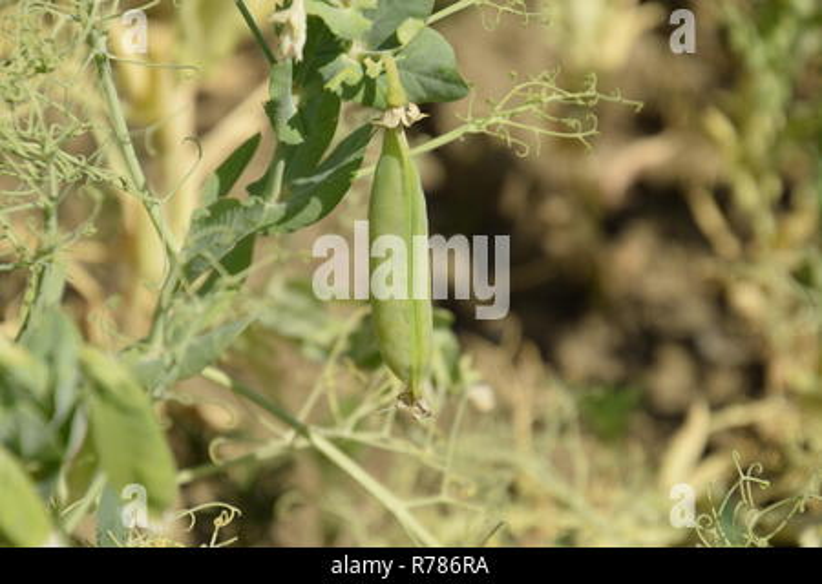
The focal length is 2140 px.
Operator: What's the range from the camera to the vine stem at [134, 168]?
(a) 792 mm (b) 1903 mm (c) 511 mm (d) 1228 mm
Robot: (c)
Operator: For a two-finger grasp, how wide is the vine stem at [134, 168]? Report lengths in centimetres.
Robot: 0.3 cm
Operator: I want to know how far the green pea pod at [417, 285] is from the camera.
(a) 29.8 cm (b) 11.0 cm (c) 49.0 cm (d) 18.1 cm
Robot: (c)
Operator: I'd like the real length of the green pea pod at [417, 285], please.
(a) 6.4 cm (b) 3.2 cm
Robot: (a)
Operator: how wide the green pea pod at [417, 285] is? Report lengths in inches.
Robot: 0.5 in
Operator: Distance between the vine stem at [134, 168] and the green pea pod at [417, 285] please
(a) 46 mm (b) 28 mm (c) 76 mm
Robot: (c)
